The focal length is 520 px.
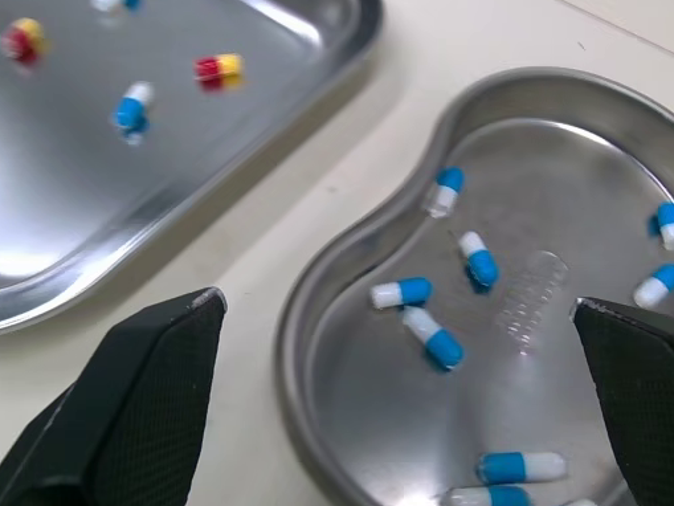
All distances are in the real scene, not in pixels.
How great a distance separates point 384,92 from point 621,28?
136 millimetres

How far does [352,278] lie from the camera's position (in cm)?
16.2

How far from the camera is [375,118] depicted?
8.32 inches

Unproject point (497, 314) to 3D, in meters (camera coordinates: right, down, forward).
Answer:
(0.053, 0.021, 0.168)

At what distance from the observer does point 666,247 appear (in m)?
0.183

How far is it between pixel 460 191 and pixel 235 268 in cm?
8.5

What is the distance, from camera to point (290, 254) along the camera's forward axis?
17.7 cm

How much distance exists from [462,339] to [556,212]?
0.068 metres

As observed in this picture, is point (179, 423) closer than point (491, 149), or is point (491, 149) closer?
point (179, 423)

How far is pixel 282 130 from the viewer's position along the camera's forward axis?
0.177m

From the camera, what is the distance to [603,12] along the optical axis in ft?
0.854

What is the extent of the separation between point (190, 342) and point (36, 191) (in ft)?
0.452

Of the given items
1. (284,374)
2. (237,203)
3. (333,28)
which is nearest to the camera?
(284,374)

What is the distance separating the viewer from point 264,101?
215mm

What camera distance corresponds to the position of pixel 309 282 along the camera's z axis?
0.144 metres

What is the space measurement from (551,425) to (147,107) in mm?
188

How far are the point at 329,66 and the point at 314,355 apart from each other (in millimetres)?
109

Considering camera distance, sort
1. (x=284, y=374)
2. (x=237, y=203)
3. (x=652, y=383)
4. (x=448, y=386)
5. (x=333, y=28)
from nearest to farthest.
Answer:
(x=652, y=383)
(x=284, y=374)
(x=448, y=386)
(x=237, y=203)
(x=333, y=28)

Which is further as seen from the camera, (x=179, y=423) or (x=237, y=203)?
(x=237, y=203)

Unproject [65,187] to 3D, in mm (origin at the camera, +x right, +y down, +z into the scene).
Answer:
(-97, -23, 189)

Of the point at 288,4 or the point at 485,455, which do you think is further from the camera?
the point at 288,4

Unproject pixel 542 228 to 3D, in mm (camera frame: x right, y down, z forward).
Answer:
(76, -9, 188)

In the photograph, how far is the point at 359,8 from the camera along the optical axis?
8.65 inches
